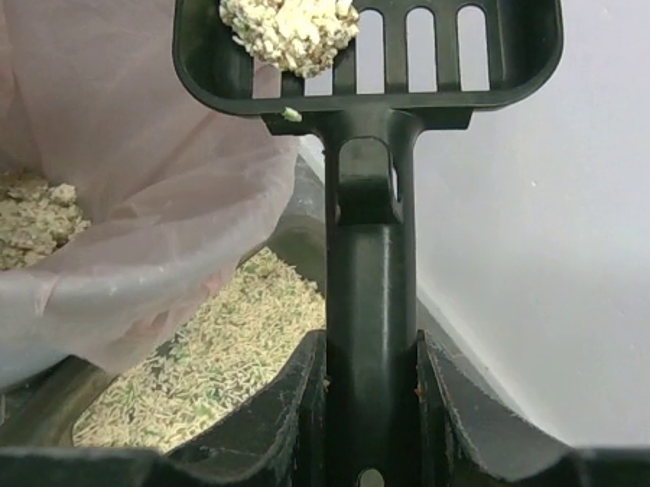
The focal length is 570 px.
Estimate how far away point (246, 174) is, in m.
0.264
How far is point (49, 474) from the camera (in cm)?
3.3
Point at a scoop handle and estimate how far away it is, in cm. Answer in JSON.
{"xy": [371, 402], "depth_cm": 12.9}
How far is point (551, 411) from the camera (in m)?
0.751
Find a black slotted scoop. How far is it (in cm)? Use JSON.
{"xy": [369, 132], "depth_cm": 13.8}
